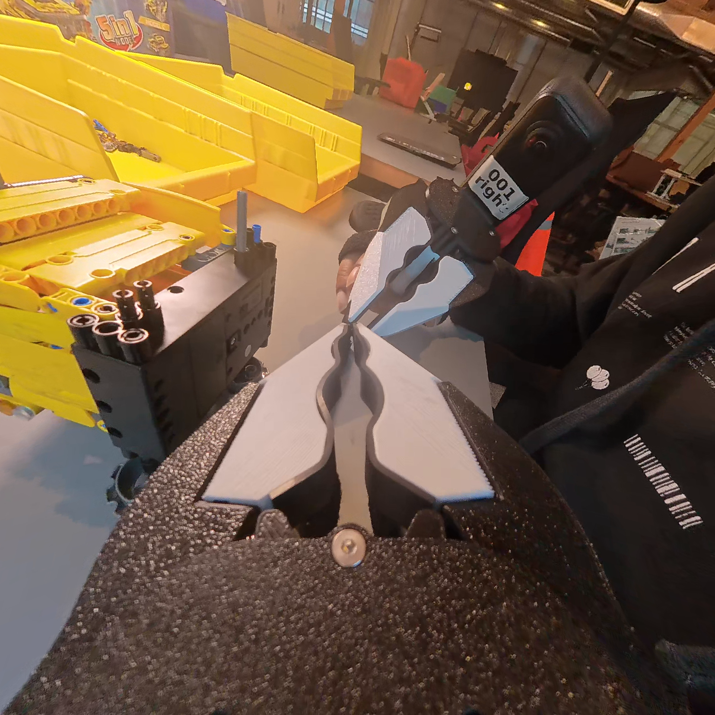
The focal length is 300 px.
[request] What depth does the camera see the spot at pixel (x=696, y=566) at?
[reply] About 12.9 cm.
[request] Where along the depth axis is the spot at pixel (x=225, y=235), counting from the camera?
[reply] About 16.6 cm.
[request] In this picture, how far from the camera is the spot at pixel (x=186, y=357)?
[reply] About 11.8 cm.
